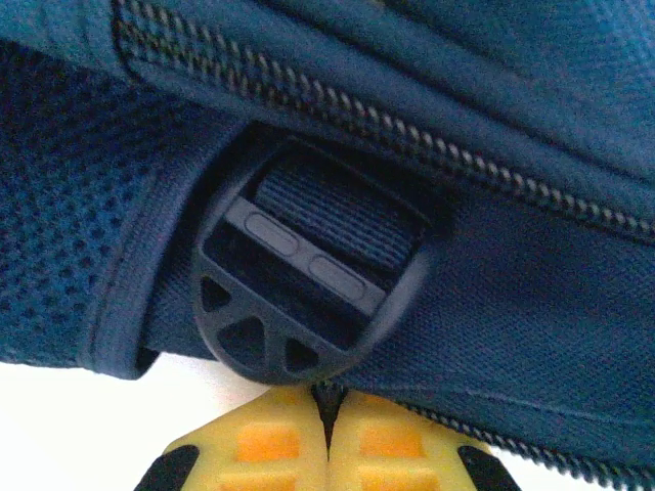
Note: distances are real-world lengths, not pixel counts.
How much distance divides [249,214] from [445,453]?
4.7 centimetres

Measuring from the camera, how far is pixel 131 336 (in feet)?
0.209

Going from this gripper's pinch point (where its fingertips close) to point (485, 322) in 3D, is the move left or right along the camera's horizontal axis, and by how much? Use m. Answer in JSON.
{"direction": "right", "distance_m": 0.024}

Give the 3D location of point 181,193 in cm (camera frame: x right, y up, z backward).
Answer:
(-2.2, 0.9, -6.1)

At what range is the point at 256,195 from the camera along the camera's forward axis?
0.194 feet

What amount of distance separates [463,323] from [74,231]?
0.063 metres

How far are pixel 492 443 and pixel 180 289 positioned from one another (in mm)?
56

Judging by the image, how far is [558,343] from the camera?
0.205 ft

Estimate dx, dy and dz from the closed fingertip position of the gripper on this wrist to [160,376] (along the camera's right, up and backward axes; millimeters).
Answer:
(-40, 5, -1)

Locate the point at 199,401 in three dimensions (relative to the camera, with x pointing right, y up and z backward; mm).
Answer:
(-30, -36, -94)

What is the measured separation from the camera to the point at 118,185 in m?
0.064

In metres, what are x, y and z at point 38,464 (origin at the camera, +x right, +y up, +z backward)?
(-0.064, -0.048, -0.089)

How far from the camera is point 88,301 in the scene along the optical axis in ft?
0.205

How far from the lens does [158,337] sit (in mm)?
67

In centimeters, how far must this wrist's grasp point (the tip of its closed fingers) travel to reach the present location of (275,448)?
2.8

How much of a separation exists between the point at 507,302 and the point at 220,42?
0.182 feet

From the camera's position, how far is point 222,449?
0.063 metres

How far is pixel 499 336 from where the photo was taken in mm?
63

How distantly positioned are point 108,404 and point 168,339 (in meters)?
0.040

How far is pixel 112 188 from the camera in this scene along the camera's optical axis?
6.4cm

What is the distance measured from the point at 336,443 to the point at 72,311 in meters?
0.047
